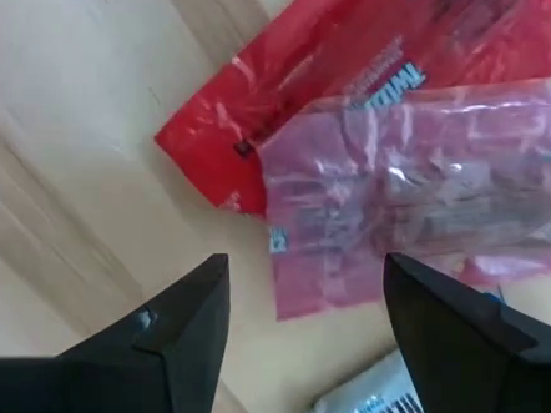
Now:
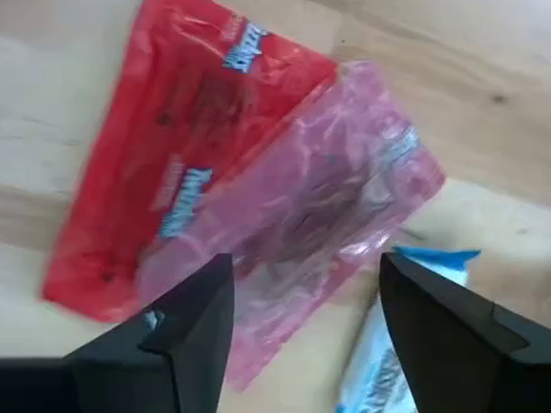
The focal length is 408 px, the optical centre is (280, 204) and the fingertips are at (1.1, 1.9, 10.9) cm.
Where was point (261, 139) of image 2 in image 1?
[489, 73]
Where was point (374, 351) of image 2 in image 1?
[384, 390]
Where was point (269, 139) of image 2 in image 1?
[494, 77]
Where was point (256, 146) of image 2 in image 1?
[479, 79]
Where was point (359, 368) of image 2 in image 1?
[360, 396]
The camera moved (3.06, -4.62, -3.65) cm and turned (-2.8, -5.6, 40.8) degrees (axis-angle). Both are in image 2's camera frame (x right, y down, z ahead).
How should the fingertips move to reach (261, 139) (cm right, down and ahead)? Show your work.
Same point in image 1: (489, 73)
Lens distortion: small
Corrected for the turn = (489, 73) rotated by (2.8, 5.6, -40.8) degrees = (388, -81)
Disparity in y = -81 − 139 = -220 px
Pixels from centre = -81 − 204 = -285 px
Depth = (focal length × move down − pixels from centre × move ahead) / disparity = (408 × (-4.62) − (-285) × (-3.65)) / (-220) = (-1884.96 − 1040.25) / (-220) = -2925.21 / (-220) = 13.3 cm
Right of the camera = (x − centre x) × depth / focal length = (261 − 280) × 13.3 / 408 = -0.6 cm
Down from the camera = (y − centre y) × depth / focal length = (139 − 204) × 13.3 / 408 = -2.1 cm
From the fingertips = (right, down, depth) − fingertips = (-0.6, -2.1, 13.3) − (1.1, 1.9, 10.9) = (-1.7, -4.0, 2.4) cm
Between the fingers? no
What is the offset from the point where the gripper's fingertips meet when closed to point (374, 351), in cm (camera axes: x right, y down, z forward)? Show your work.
Same point in image 1: (384, 390)
Lens distortion: small
Corrected for the turn = (384, 390) rotated by (2.8, 5.6, -40.8) degrees = (516, 246)
Disparity in x = 516 − 374 = 142 px
Pixels from centre = 516 − 280 = 236 px
Depth = (focal length × move right − pixels from centre × move ahead) / disparity = (408 × 3.06 − 236 × (-3.65)) / 142 = (1248.48 − (-861.4)) / 142 = 2109.88 / 142 = 14.9 cm
Right of the camera = (x − centre x) × depth / focal length = (374 − 280) × 14.9 / 408 = 3.4 cm
Down from the camera = (y − centre y) × depth / focal length = (351 − 204) × 14.9 / 408 = 5.4 cm
From the fingertips = (right, down, depth) − fingertips = (3.4, 5.4, 14.9) − (1.1, 1.9, 10.9) = (2.3, 3.5, 4.0) cm
Between the fingers? no
